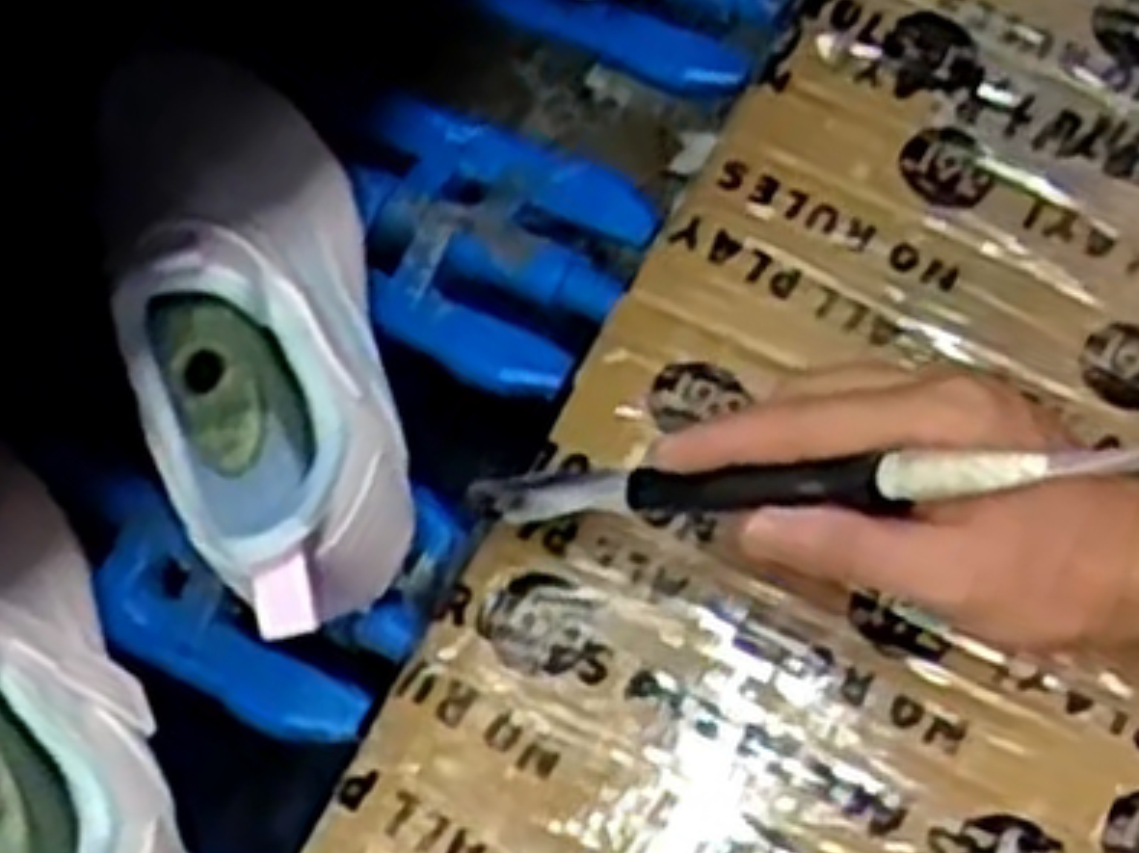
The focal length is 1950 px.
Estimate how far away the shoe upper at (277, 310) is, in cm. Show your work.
Endpoints: (189, 55), (307, 635)
Real size ≈ 19.2 cm
Size in pixels = √((307 − 189)² + (635 − 55)²) = 592 px
Distance = focal length × real size ÷ size in pixels = 1950 × 19.2 ÷ 592 = 63.2 cm
